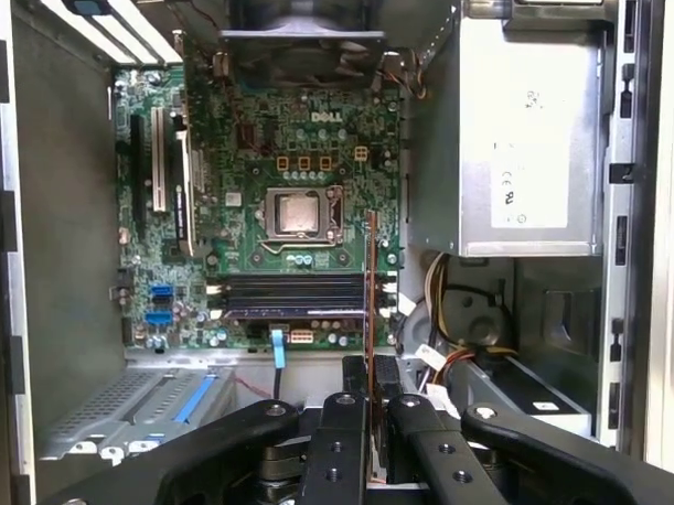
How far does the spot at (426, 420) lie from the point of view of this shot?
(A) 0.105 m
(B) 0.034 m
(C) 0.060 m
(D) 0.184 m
(A) 0.105 m
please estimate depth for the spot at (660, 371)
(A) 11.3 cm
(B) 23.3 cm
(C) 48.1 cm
(B) 23.3 cm
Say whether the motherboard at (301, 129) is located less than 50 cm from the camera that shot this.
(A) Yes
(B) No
(A) Yes
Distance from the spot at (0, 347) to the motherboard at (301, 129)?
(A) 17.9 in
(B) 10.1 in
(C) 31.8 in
(B) 10.1 in
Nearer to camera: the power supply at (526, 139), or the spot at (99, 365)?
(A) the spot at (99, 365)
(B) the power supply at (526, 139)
(B) the power supply at (526, 139)
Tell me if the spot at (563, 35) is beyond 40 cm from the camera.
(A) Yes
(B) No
(B) No
